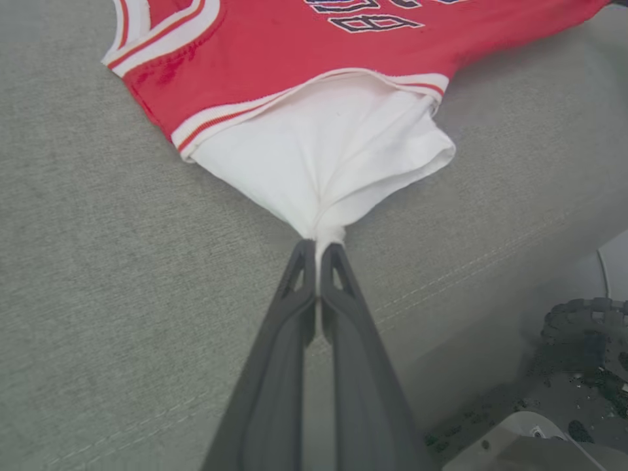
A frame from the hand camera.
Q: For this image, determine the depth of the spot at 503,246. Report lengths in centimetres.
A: 21.0 centimetres
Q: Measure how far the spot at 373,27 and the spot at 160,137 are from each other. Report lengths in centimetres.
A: 17.6 centimetres
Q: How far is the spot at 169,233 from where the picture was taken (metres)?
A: 0.170 metres
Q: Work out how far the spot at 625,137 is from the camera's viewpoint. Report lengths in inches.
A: 10.0 inches
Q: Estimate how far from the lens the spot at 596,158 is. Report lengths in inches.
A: 9.4 inches
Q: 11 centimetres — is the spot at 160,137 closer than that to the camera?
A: no
